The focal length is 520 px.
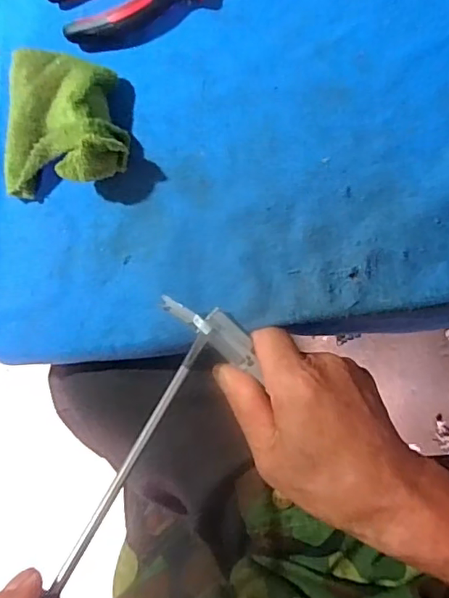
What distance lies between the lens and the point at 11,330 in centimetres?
36.7

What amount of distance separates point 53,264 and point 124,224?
0.184 ft

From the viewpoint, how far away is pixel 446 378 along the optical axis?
2.972 ft

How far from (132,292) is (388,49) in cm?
23.6

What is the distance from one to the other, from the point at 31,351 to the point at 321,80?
26.7 cm

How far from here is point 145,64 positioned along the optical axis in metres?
0.352

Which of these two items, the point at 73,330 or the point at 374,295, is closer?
the point at 374,295

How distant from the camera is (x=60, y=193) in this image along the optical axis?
1.191 ft

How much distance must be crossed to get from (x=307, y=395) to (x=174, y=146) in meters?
0.186

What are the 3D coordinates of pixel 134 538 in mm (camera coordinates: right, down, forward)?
(-73, 196, 472)

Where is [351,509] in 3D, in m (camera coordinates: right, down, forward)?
(0.069, 0.111, 0.290)

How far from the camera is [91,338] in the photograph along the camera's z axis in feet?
1.170

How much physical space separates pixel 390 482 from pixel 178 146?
0.243m

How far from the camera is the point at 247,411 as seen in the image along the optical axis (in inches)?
12.57

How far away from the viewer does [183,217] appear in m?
0.348

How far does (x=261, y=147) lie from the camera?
0.340 metres

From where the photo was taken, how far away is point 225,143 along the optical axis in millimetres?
344

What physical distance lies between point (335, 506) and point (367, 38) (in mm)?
290

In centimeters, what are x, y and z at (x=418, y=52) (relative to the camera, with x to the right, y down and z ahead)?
(12.9, -16.4, 31.7)
